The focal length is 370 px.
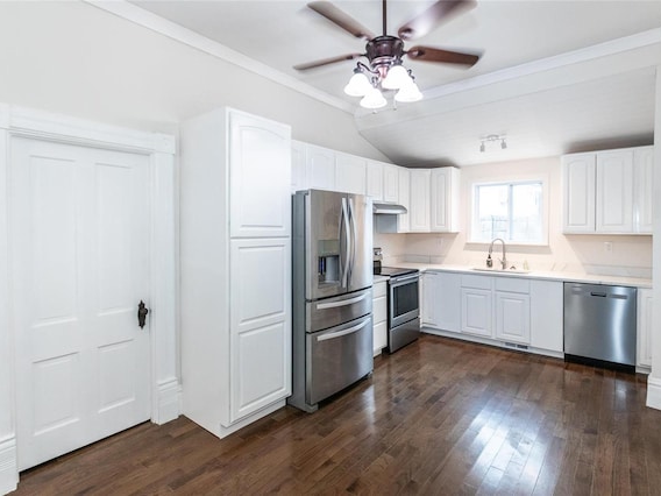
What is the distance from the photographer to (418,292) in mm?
5028

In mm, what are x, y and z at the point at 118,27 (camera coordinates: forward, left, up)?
(2640, 1496, 1554)

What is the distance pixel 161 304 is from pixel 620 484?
10.6 ft

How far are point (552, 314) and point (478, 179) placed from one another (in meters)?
2.14

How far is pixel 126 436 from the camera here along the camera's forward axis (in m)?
2.73

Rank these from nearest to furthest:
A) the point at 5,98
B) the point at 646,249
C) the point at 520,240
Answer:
the point at 5,98 < the point at 646,249 < the point at 520,240

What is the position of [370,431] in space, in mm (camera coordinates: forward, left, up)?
(2762, -297, -1356)

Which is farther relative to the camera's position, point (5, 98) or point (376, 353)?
point (376, 353)

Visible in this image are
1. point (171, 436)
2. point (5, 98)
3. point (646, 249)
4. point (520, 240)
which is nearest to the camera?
point (5, 98)

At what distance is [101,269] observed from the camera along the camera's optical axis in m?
2.65

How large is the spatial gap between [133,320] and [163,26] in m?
2.26

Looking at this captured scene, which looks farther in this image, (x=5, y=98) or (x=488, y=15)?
(x=488, y=15)

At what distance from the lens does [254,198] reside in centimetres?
279

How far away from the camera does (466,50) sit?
3203 millimetres

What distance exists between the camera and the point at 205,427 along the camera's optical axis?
2825 millimetres

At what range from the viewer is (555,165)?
478 cm

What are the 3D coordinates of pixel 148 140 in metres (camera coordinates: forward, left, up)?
(2.79, 1.35, 0.80)

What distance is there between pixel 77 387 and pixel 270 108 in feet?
9.40

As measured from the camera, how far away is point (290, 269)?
3114 millimetres

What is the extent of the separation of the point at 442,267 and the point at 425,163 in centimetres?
164

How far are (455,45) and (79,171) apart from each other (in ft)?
10.0

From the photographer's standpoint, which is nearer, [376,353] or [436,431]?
[436,431]

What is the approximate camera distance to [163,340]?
2.93 meters
